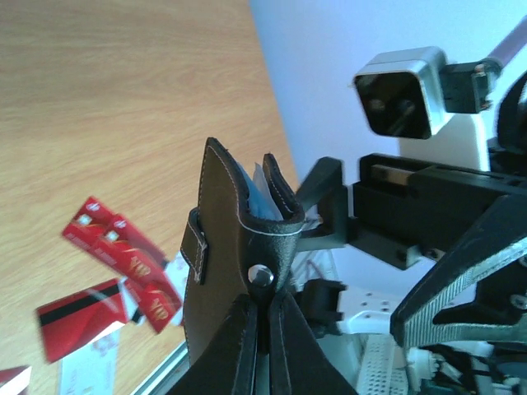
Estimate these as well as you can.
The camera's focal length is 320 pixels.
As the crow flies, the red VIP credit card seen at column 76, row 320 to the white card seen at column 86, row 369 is 5.2 cm.
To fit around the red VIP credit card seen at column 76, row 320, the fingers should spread 5.3 cm.
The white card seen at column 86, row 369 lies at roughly 32.5 cm from the camera.
